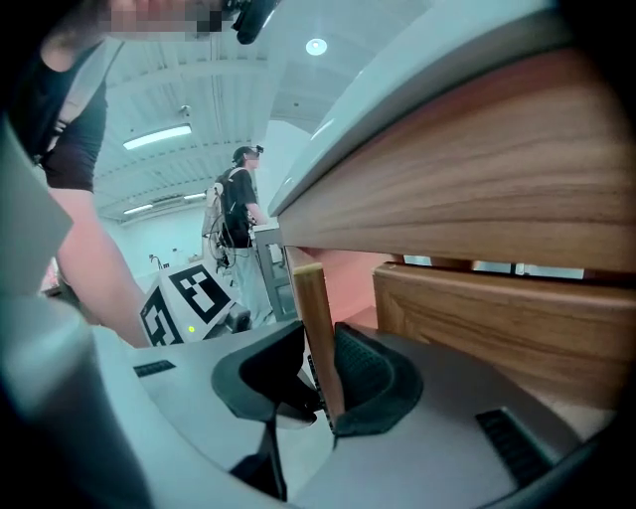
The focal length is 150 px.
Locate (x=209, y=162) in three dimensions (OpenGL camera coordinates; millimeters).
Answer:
(-2980, 2311, -3201)

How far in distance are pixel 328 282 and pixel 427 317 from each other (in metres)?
0.352

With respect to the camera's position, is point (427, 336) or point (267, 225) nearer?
point (427, 336)

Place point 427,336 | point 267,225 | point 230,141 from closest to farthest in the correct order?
point 427,336 → point 267,225 → point 230,141

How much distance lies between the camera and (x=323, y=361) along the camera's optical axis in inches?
3.85

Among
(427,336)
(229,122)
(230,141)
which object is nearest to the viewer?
(427,336)

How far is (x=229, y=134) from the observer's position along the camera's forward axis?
2.440 m

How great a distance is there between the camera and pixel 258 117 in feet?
6.795

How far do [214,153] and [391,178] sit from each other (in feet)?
13.549

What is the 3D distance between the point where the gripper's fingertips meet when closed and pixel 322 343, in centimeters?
2.0

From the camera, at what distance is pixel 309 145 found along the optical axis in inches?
4.47

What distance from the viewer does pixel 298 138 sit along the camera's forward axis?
3632 millimetres

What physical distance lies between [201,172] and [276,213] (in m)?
5.162

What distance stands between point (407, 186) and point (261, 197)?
3139mm

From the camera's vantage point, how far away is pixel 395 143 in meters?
0.070

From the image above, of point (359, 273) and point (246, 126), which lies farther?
point (246, 126)

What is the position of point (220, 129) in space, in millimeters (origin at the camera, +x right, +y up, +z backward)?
(-1971, 2348, -2193)

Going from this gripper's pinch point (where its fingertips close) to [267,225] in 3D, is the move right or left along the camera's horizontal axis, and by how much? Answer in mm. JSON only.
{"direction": "left", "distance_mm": 309}

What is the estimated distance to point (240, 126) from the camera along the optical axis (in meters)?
2.333

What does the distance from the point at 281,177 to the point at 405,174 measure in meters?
3.614

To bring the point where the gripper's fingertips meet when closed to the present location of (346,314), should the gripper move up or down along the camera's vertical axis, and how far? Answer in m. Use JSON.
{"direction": "down", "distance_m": 0.153}

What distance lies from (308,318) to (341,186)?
0.107 meters

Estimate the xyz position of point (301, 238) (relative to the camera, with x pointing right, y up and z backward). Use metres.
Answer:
(-0.028, 0.016, -0.234)

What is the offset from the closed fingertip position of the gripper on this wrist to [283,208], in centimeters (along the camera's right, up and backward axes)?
(-6.1, 12.9, -17.0)

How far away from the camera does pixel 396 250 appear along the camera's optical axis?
8.8cm

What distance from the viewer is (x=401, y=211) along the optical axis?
7.9 cm

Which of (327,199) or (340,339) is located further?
(327,199)
